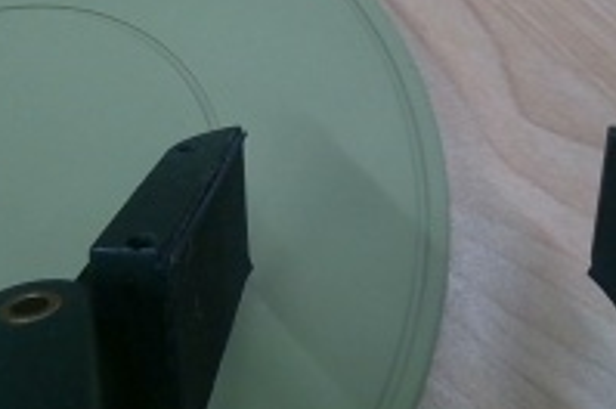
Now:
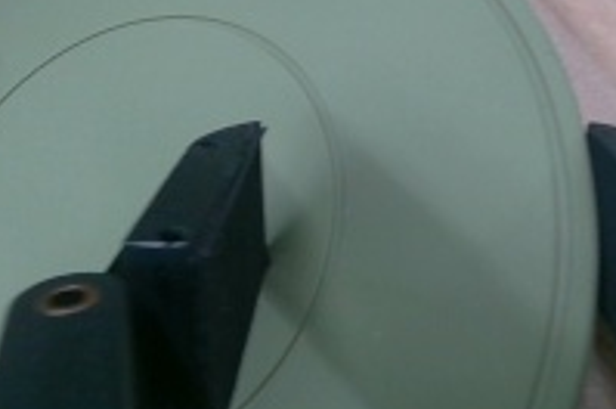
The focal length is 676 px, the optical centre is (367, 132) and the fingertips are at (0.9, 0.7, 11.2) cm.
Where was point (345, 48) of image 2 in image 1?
[228, 52]
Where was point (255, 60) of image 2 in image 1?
[138, 58]
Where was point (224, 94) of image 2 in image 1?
[110, 89]
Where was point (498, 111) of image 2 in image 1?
[368, 117]
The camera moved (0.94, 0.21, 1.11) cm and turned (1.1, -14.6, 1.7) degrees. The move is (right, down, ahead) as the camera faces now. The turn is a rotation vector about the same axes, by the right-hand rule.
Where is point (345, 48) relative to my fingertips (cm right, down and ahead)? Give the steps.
Same point in image 1: (228, 52)
Lens distortion: small
With the camera's turn undone = (228, 52) rotated by (-1.1, 14.6, -1.7) degrees = (400, 68)
Shift in x = 400 − 345 = 55 px
Pixels from centre = 400 − 367 = 33 px
Depth = (focal length × move right − pixels from centre × move ahead) ÷ shift = (676 × 0.94 − 33 × 1.11) ÷ 55 = (635.44 − 36.63) ÷ 55 = 598.81 ÷ 55 = 10.9 cm
Right of the camera = (x − centre x) × depth ÷ focal length = (345 − 367) × 10.9 ÷ 676 = -0.4 cm
Down from the camera = (y − centre y) × depth ÷ focal length = (48 − 132) × 10.9 ÷ 676 = -1.4 cm
From the fingertips = (right, down, depth) − fingertips = (-0.4, -1.4, 10.9) − (0.9, 0.7, 11.2) = (-1.3, -2.1, -0.3) cm
Between the fingers? no
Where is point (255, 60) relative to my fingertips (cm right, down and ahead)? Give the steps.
Same point in image 1: (138, 58)
Lens distortion: small
With the camera's turn undone = (138, 58) rotated by (-1.1, 14.6, -1.7) degrees = (317, 79)
Shift in x = 317 − 255 = 62 px
Pixels from centre = 317 − 367 = -50 px
Depth = (focal length × move right − pixels from centre × move ahead) ÷ shift = (676 × 0.94 − (-50) × 1.11) ÷ 62 = (635.44 − (-55.5)) ÷ 62 = 690.94 ÷ 62 = 11.1 cm
Right of the camera = (x − centre x) × depth ÷ focal length = (255 − 367) × 11.1 ÷ 676 = -1.8 cm
Down from the camera = (y − centre y) × depth ÷ focal length = (60 − 132) × 11.1 ÷ 676 = -1.2 cm
From the fingertips = (right, down, depth) − fingertips = (-1.8, -1.2, 11.1) − (0.9, 0.7, 11.2) = (-2.7, -1.9, -0.1) cm
Between the fingers? maybe
